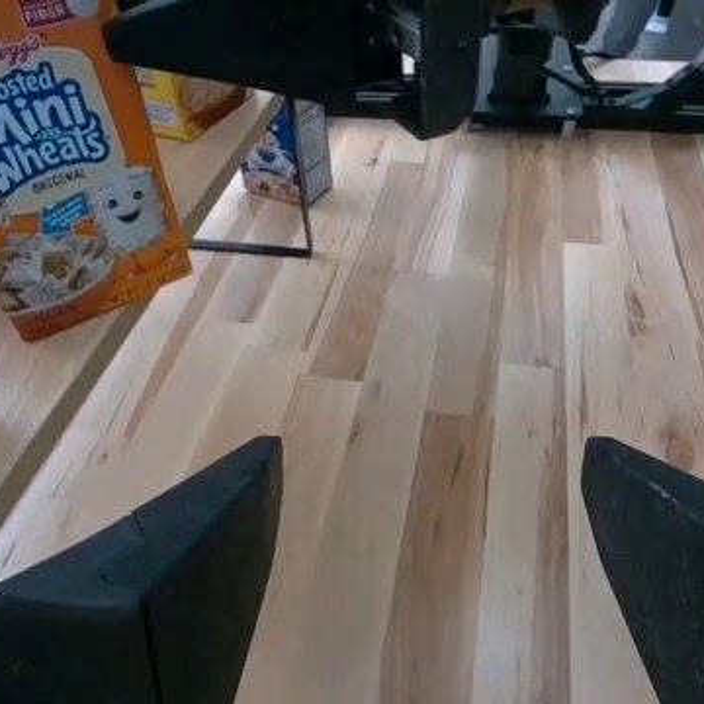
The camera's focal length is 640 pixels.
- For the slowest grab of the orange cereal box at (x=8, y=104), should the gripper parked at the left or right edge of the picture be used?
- Right
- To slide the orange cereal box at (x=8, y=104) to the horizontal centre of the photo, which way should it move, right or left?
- Right
